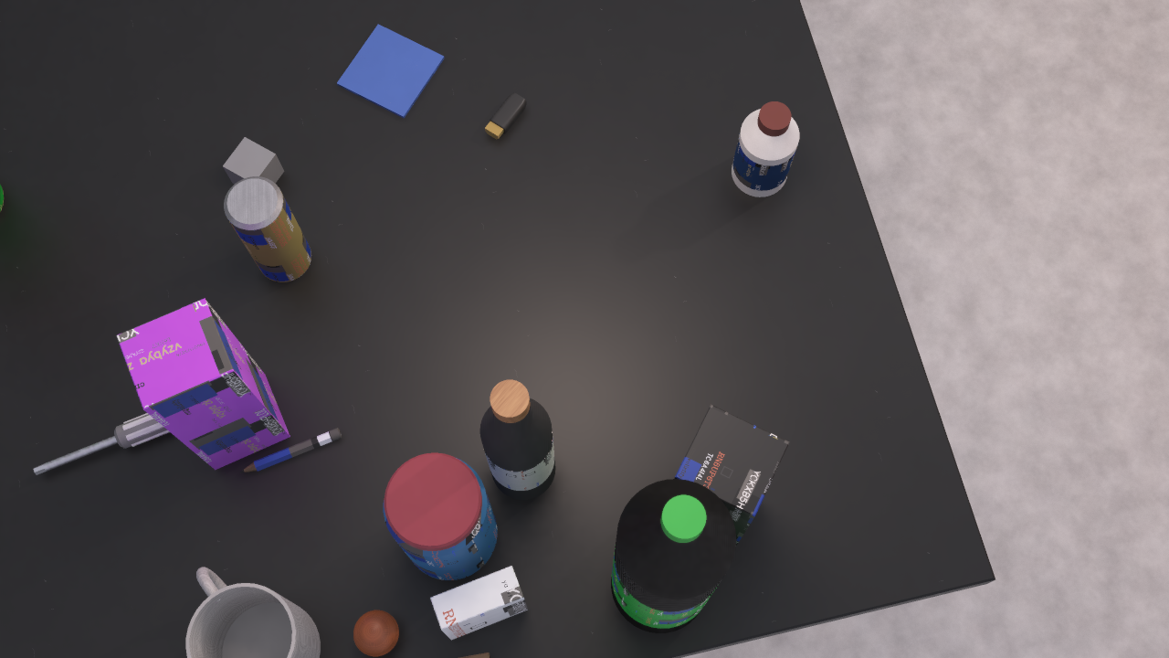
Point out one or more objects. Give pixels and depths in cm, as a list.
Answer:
- mug (248, 623): 113.8 cm
- bottle (670, 554): 88.7 cm

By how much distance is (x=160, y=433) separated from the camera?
1188mm

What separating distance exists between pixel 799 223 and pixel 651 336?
0.19 metres

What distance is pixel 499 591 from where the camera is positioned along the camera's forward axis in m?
1.07

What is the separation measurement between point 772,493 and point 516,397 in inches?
12.76

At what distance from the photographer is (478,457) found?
119.3 cm

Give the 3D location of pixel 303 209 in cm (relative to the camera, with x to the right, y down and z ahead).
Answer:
(-28.2, -12.0, 127.9)

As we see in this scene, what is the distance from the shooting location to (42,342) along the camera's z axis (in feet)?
4.04

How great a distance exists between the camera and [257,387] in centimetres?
111.2

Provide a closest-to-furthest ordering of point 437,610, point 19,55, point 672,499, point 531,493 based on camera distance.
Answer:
point 672,499 → point 437,610 → point 531,493 → point 19,55

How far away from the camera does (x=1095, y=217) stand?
7.274 ft

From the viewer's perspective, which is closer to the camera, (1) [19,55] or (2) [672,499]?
(2) [672,499]

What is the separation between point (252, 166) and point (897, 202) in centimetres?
131.1

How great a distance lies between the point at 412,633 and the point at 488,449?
20.9 cm

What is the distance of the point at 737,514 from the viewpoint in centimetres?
99.2

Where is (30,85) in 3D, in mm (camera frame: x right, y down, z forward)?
(-578, -254, 1327)

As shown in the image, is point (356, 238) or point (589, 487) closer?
point (589, 487)

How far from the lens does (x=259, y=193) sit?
113.7 centimetres
